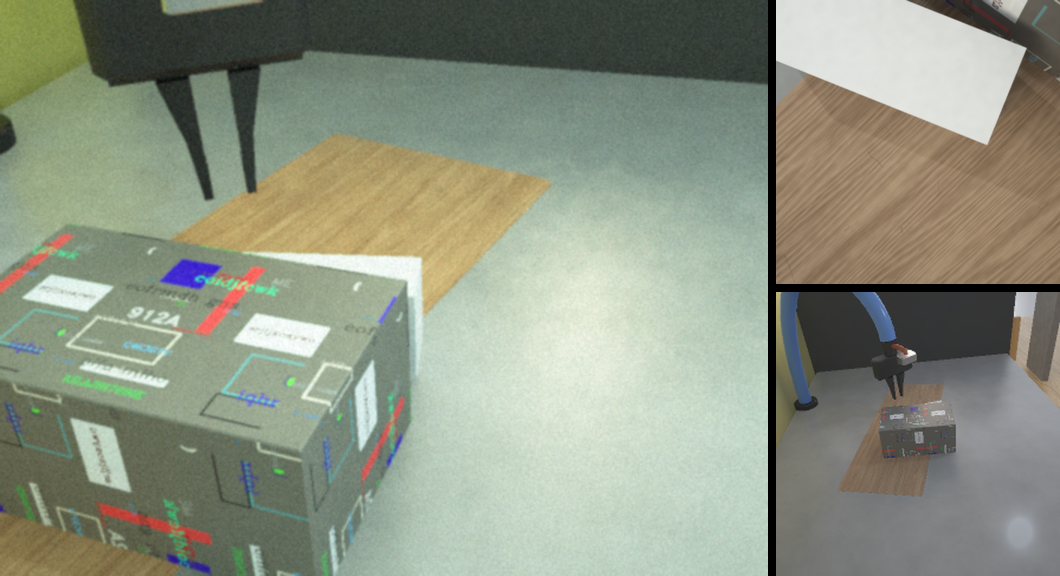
How far away from the viewer does the block near x=888, y=55 sit? [meters] A rough figure will do.
0.16
please estimate depth for pixel x=776, y=4
[meters] A rough figure will do.
0.16
does the camera sit more than 0.08 m from pixel x=809, y=7
Answer yes or no.
yes
Need to know if pixel x=781, y=235 is further from the camera than pixel x=899, y=86. Answer yes or no.
yes
What depth would a depth sensor at the camera report for pixel x=807, y=28? [meters] A rough figure will do.
0.16
